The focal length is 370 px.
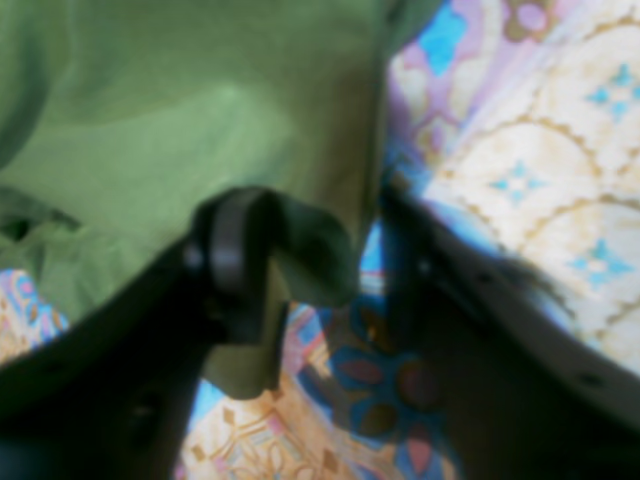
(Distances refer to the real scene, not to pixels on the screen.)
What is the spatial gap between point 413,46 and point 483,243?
0.061 metres

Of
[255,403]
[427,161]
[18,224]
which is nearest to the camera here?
[427,161]

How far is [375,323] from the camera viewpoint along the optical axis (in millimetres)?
122

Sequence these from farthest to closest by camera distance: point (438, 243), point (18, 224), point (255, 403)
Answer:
point (18, 224)
point (255, 403)
point (438, 243)

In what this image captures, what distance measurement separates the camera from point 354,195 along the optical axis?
0.111 m

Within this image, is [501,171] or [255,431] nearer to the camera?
[501,171]

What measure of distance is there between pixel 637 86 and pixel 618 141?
12 mm

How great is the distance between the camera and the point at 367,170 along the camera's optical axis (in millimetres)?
109

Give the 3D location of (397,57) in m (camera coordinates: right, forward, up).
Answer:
(0.023, 0.109, 0.055)

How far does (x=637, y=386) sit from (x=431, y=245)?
43 millimetres

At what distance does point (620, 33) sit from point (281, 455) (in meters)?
0.175

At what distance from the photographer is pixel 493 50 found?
9.7 cm

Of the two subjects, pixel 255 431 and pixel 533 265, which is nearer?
pixel 533 265

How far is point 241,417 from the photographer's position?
15.8cm

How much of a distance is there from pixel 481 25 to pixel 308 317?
0.106 meters

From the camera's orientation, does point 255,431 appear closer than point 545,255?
No

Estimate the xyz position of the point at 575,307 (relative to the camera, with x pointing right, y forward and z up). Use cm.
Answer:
(6.7, 9.5, -1.8)

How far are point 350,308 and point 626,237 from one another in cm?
7.7

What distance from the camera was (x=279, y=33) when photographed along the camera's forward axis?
0.123m

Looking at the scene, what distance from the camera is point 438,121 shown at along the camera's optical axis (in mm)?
106

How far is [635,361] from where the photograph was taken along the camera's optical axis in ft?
0.297

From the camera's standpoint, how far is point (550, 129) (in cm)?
9.3

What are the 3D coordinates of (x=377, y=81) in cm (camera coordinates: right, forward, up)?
(1.7, 10.7, 4.6)
